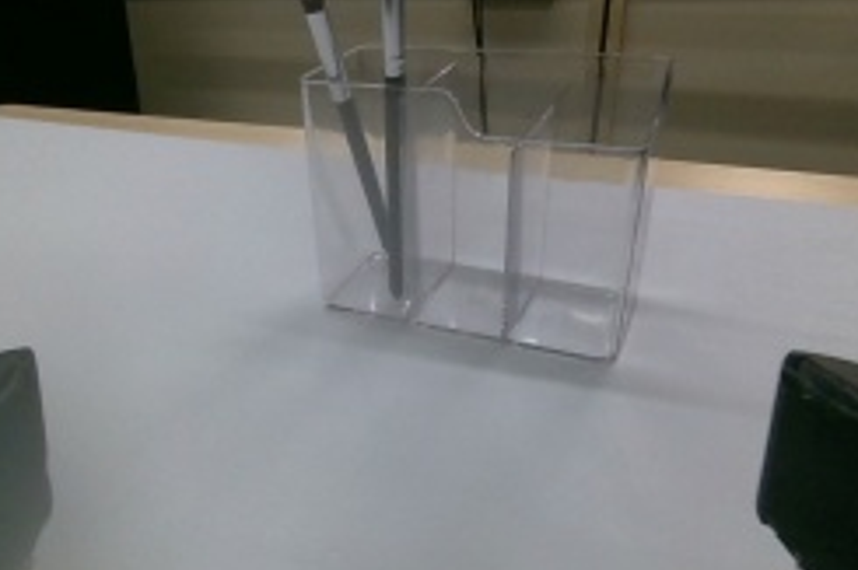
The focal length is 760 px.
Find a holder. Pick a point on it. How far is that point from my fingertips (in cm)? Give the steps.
Where the fingertips would meet: pixel (394, 371), depth ≈ 11.2 cm
Holder: pixel (492, 250), depth ≈ 28.7 cm
Ahead = object depth − fingertip depth = 28.7 − 11.2 = 17.5 cm
Right of the fingertips ≈ 5.0 cm
Down from the fingertips ≈ -3.5 cm
Straight-line distance = √(ahead² + right² + down²) = √(17.5² + 5.0² + (-3.5)²) = 18.5 cm
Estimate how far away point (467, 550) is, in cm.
21.9
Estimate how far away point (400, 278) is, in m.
0.313
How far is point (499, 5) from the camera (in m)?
1.459
